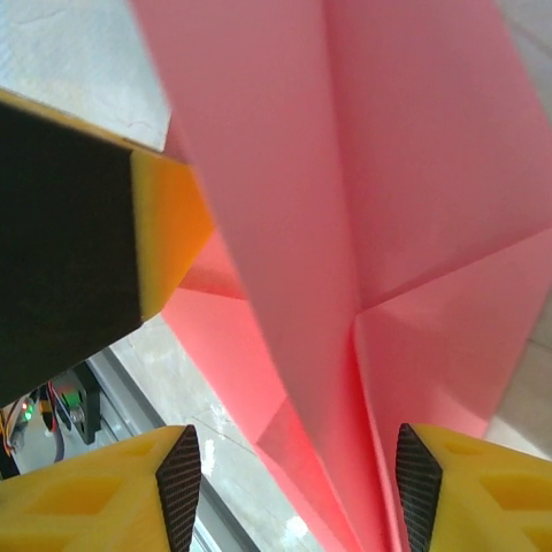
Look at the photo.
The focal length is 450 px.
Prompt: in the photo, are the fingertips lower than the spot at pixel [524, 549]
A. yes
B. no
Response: B

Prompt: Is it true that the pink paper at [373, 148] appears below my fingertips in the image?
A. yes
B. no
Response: B

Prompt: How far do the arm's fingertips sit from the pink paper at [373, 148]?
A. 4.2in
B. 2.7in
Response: B

